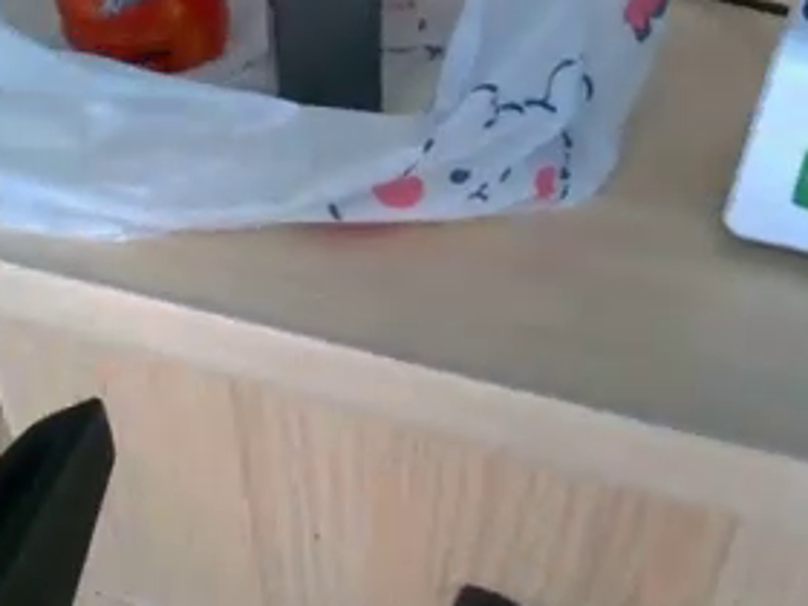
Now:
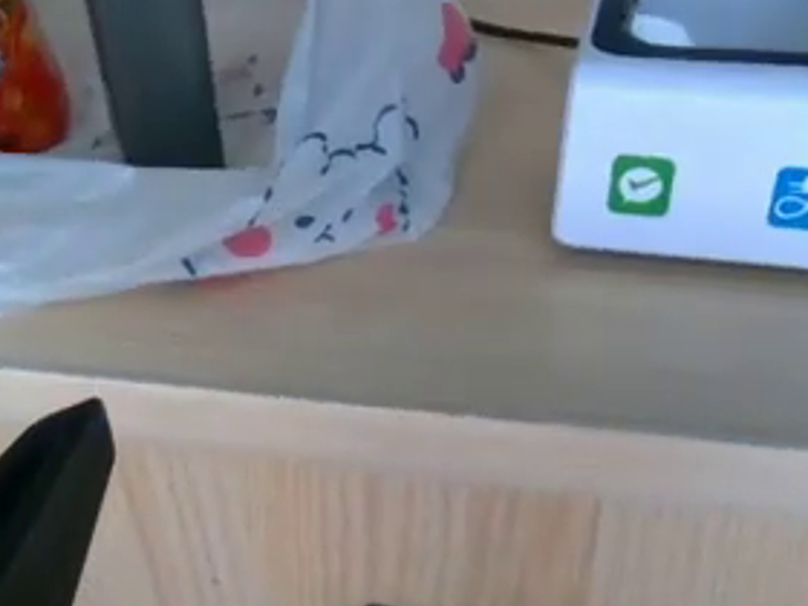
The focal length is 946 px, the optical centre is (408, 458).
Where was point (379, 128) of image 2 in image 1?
[552, 84]
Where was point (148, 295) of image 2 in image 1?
[287, 235]
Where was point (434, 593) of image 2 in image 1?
[540, 584]
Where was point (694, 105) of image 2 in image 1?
out of view
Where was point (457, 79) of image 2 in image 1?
[641, 38]
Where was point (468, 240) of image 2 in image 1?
[631, 216]
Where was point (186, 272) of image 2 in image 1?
[330, 217]
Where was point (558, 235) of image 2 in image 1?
[730, 223]
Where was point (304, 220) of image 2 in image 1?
[459, 175]
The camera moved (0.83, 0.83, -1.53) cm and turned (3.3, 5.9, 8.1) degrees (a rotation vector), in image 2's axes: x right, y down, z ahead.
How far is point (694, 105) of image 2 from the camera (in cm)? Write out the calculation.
Same point in image 1: out of view, so can't triangulate
Estimated depth ~ 27.3 cm
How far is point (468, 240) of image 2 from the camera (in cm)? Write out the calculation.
Same point in image 1: (631, 216)
Lens distortion: small
Without the rotation = (631, 216) rotated by (-3.3, -5.9, -8.1) degrees = (497, 255)
Disparity in x = 497 - 468 = 29 px
Pixels from centre = 497 - 408 = 89 px
Depth = (focal length * move right - pixels from centre * move ahead) / disparity = (946 * 0.83 - 89 * (-1.53)) / 29 = (785.18 - (-136.17)) / 29 = 921.35 / 29 = 31.8 cm
